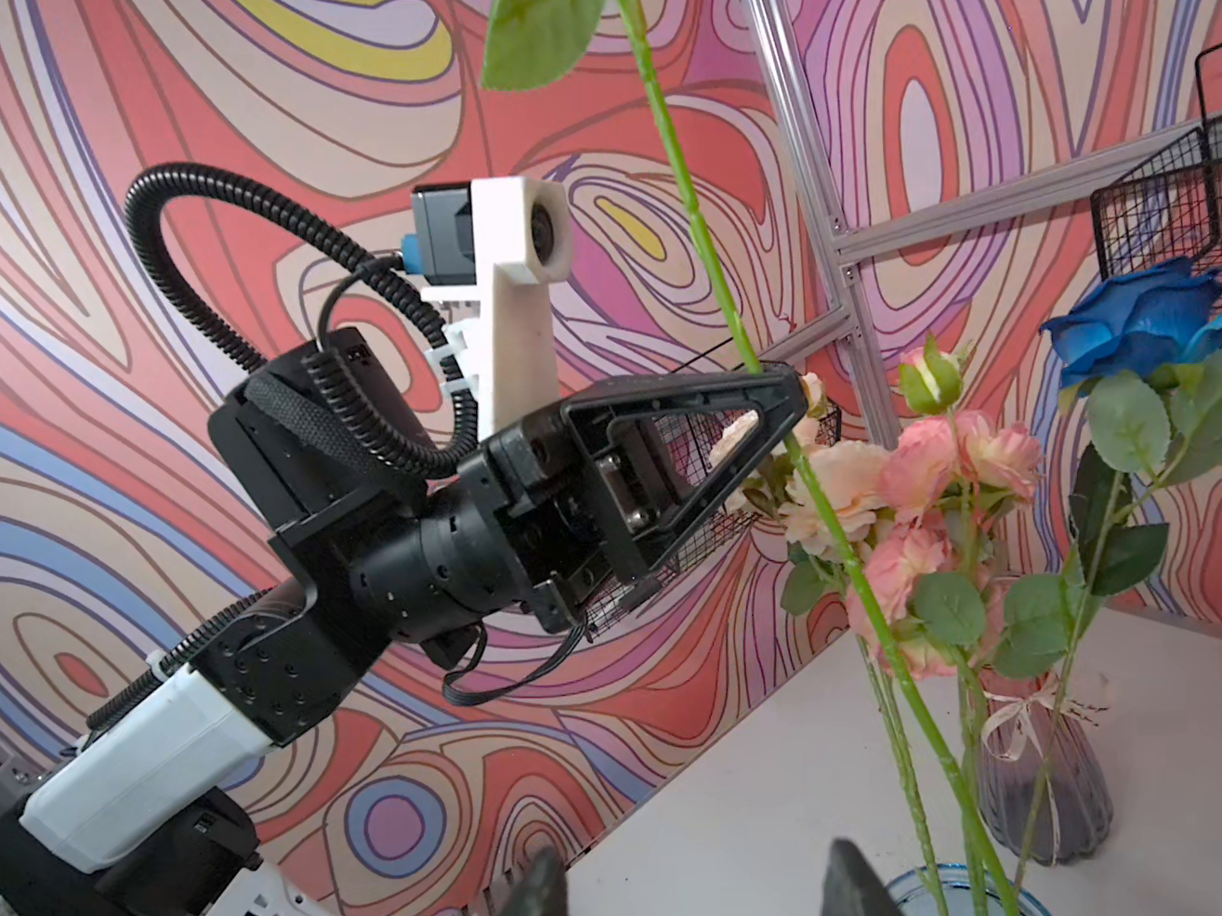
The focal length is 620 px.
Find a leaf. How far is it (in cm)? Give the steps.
Location: (1125, 412)
Endpoints: (1117, 375), (1141, 472)
Size in the image = √((1141 - 1117)² + (472 - 375)²) = 100 px
Real size ≈ 4.0 cm
Distance = focal length × real size / size in the image = 620 × 4.0 / 100 = 24.8 cm
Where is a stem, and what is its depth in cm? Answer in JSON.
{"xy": [927, 876], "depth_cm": 32.8}
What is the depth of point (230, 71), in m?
0.55
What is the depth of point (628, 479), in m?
0.23
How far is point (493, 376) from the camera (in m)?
0.22
